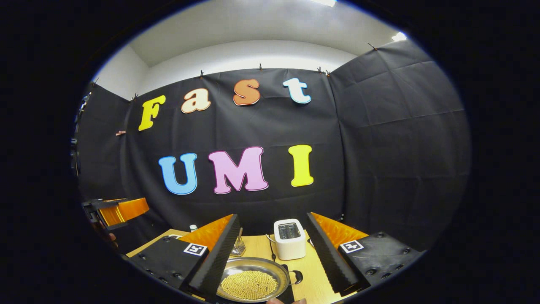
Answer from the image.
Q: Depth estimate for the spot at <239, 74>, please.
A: 41.0 in
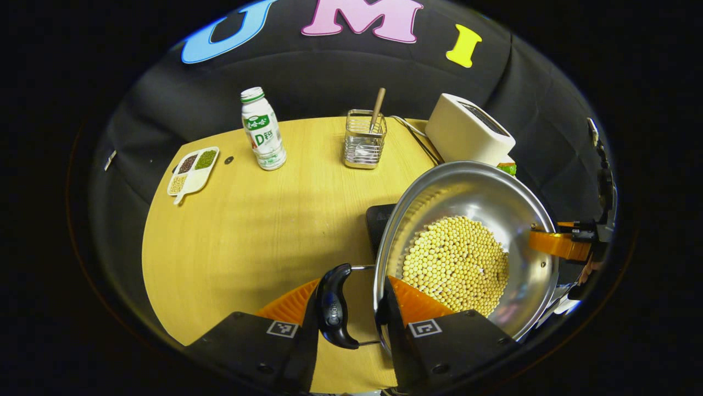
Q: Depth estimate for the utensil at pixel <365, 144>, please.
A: 12.8 in
